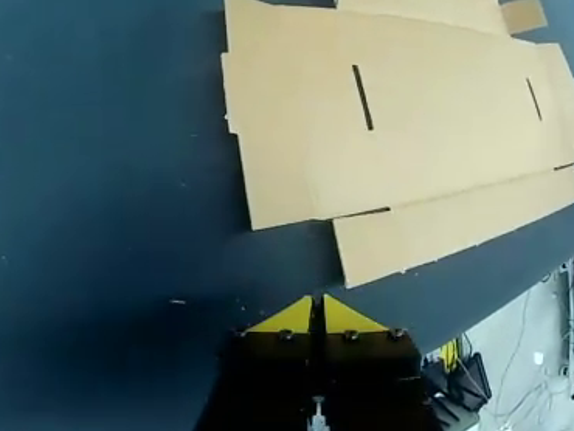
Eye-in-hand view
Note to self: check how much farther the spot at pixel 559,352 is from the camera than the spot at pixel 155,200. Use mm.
1064 millimeters
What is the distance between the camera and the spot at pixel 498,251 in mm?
204 millimeters
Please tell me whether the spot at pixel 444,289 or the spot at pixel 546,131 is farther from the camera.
The spot at pixel 546,131
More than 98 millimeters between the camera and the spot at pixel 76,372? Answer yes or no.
Yes
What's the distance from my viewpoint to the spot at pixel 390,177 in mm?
187 millimeters
